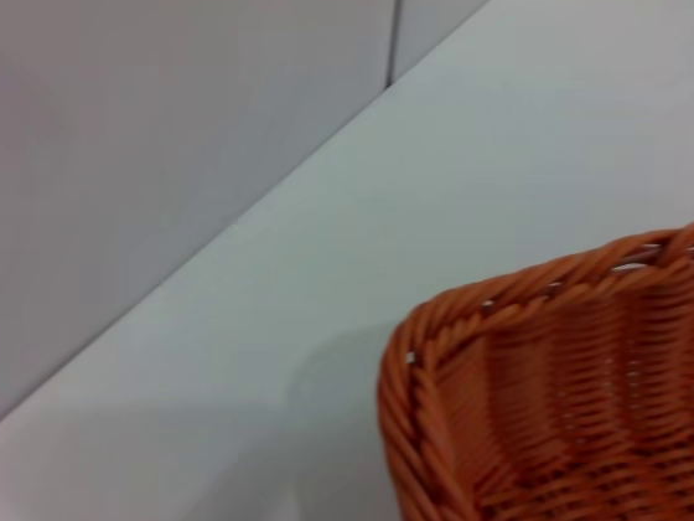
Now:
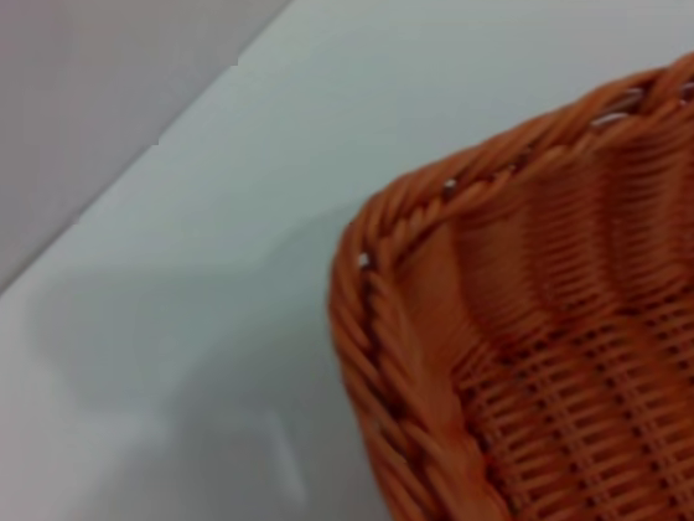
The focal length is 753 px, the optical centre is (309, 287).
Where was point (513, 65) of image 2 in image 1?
[515, 219]
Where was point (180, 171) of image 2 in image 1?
[205, 292]
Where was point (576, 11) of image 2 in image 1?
[572, 177]
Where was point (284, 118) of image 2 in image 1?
[304, 251]
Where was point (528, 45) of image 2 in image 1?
[528, 203]
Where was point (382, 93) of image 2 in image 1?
[395, 235]
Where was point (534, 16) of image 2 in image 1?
[534, 179]
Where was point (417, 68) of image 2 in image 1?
[427, 216]
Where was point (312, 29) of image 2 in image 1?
[335, 175]
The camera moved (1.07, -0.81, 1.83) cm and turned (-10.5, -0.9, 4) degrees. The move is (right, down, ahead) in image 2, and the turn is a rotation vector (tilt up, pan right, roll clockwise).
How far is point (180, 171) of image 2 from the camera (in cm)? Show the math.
Match in image 1: (205, 292)
Lens distortion: small
With the camera's turn undone = (205, 292) rotated by (10.5, 0.9, -4) degrees = (211, 160)
Disparity in x = 211 − 180 = 31 px
Pixels from centre = 211 − 309 = -98 px
Depth = (focal length × move right − pixels from centre × move ahead) ÷ disparity = (753 × 1.07 − (-98) × 1.83) ÷ 31 = (805.71 − (-179.34)) ÷ 31 = 985.05 ÷ 31 = 31.8 cm
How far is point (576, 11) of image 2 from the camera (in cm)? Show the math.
Match in image 1: (572, 177)
Lens distortion: small
With the camera's turn undone = (572, 177) rotated by (10.5, 0.9, -4) degrees = (585, 10)
Disparity in x = 585 − 576 = 9 px, too small to triangulate
Estimated depth ≈ 33.4 cm
